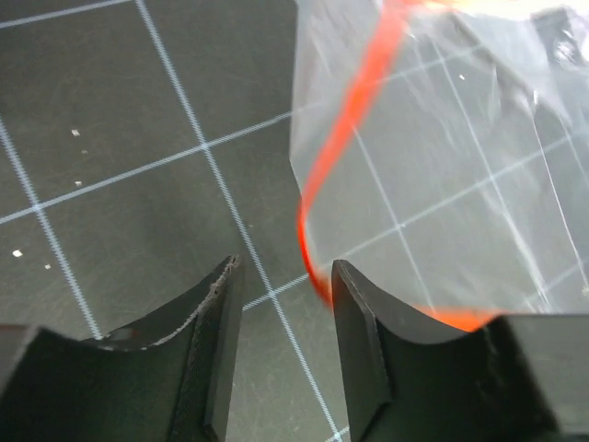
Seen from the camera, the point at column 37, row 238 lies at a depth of 21 centimetres.
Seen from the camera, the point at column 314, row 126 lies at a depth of 26 centimetres.
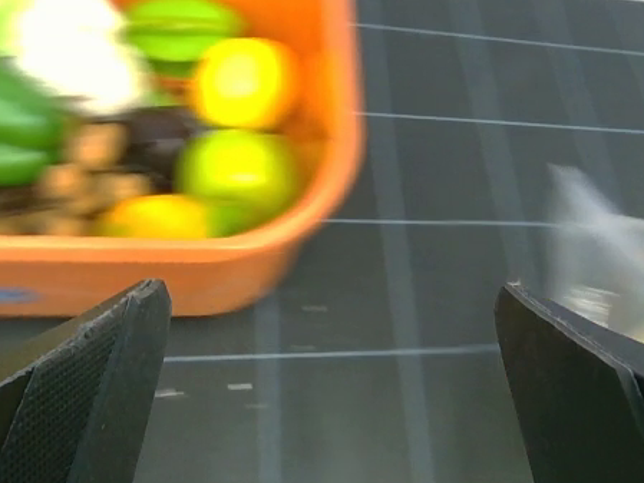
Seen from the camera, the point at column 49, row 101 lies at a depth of 33 centimetres.
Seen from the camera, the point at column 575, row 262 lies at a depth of 47 centimetres.
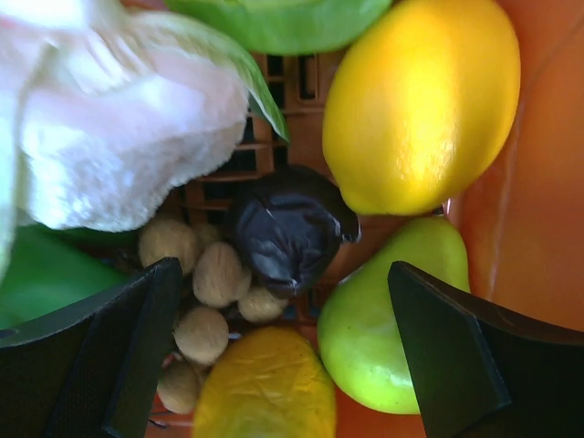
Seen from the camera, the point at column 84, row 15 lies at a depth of 10 centimetres.
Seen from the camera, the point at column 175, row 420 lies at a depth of 20 centimetres.
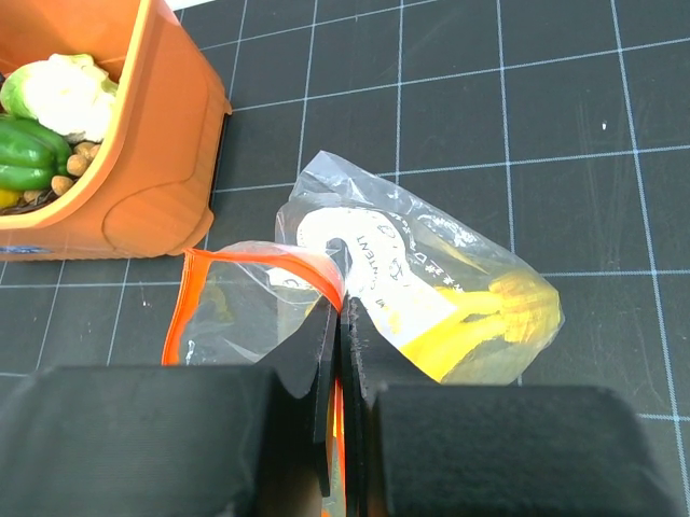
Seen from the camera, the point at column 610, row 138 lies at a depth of 37 centimetres.
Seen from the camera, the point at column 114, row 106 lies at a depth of 32 centimetres.
